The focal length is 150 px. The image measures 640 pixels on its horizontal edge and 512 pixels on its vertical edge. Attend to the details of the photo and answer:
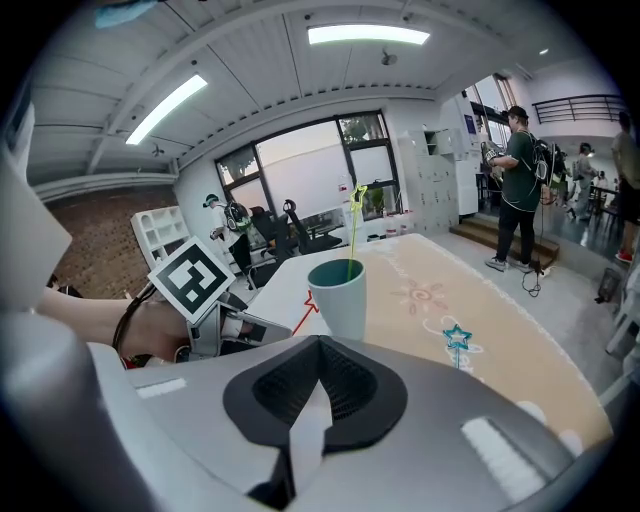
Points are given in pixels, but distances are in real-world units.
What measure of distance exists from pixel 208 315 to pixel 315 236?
8.188 feet

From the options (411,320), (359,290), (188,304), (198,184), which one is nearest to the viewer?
(188,304)

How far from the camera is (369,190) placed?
9.429 feet

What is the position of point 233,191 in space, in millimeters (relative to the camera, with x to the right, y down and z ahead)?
(-1868, -1482, 2835)

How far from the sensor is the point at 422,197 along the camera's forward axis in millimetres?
2131

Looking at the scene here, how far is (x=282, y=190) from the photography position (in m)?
2.841

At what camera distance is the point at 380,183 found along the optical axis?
2.745 meters

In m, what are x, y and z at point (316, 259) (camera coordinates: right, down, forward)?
(-0.015, -0.003, 0.607)

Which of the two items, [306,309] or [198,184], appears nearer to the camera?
[306,309]

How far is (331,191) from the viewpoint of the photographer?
2.849m

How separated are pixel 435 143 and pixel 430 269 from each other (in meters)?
3.031

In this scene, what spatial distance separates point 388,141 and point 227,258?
13.315ft

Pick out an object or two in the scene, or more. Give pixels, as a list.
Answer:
- yellow star stick [357, 198]

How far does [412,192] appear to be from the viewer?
7.529 feet

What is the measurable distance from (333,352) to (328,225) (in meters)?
3.148

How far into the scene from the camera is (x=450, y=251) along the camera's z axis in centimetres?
175.6

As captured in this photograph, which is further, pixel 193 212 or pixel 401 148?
pixel 193 212

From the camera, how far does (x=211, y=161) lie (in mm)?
2411
